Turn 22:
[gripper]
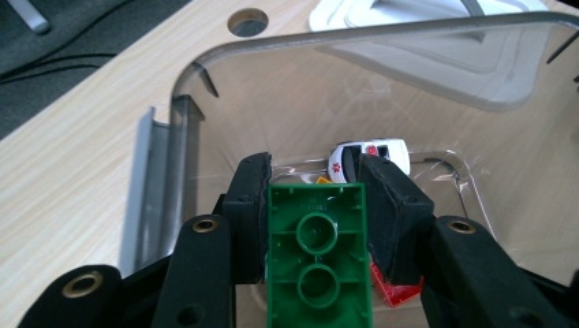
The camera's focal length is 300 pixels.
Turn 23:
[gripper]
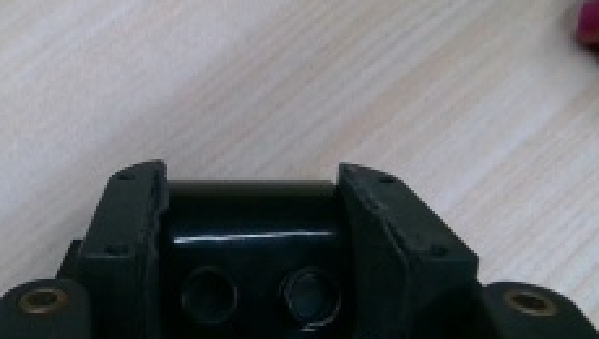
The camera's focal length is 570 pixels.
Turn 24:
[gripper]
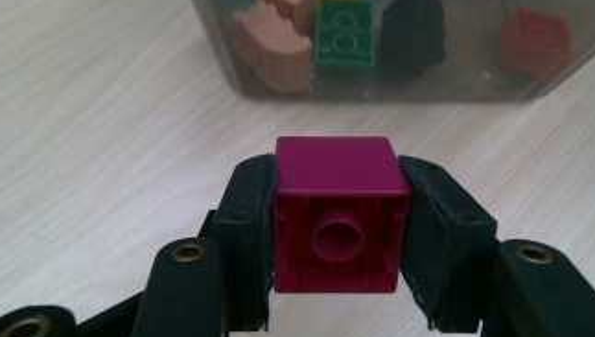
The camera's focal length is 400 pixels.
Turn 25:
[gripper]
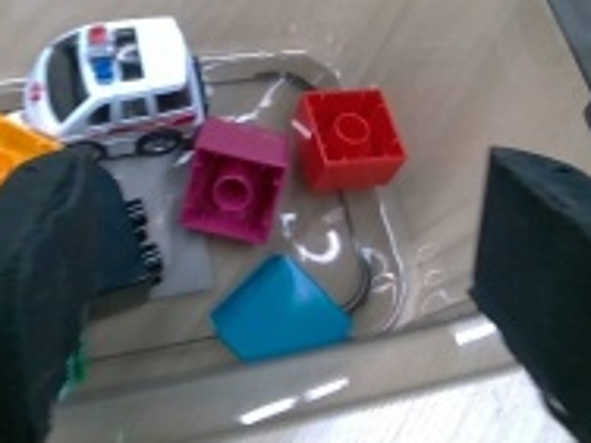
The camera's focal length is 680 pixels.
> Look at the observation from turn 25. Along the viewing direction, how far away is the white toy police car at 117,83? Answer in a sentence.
It's 8.6 in away.
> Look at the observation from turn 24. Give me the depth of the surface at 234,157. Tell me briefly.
8.7 in, roughly.
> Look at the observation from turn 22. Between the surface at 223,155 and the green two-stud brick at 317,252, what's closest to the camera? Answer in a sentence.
That's the green two-stud brick at 317,252.
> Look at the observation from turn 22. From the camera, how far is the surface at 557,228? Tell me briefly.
Maybe 9.5 in.
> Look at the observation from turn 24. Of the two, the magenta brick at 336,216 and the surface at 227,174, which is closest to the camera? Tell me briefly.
The magenta brick at 336,216, I think.
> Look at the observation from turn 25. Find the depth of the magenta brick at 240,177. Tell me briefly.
9.1 in.
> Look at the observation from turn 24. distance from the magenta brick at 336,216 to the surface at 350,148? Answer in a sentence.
I get 1.4 in.
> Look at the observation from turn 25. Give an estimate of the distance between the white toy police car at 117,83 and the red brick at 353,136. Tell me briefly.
Looks like 3.6 in.
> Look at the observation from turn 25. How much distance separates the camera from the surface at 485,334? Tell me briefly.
Approximately 4.4 in.
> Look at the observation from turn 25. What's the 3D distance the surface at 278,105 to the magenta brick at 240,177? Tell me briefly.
About 2.2 in.
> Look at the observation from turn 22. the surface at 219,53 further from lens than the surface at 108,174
nope
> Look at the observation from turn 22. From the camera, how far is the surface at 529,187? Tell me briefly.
Around 10.1 in.
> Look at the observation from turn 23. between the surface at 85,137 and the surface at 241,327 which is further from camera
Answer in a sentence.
That would be the surface at 85,137.
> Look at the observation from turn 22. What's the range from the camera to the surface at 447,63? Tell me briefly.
Approximately 7.3 in.
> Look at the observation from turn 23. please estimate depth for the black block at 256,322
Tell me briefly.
Roughly 3.4 in.
